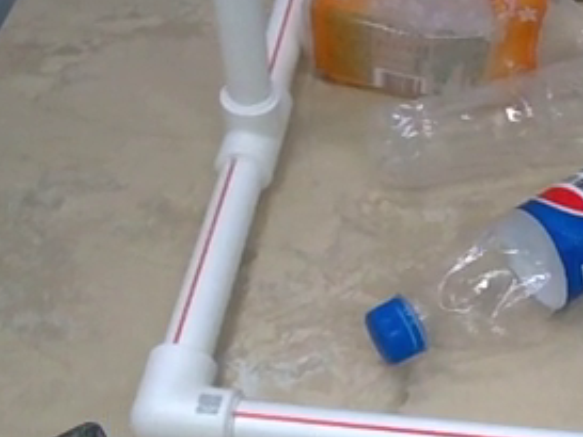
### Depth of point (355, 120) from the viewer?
About 59 centimetres.

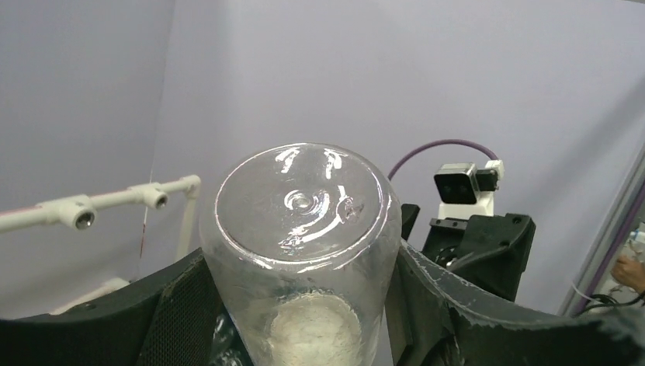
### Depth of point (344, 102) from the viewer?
About 73 centimetres.

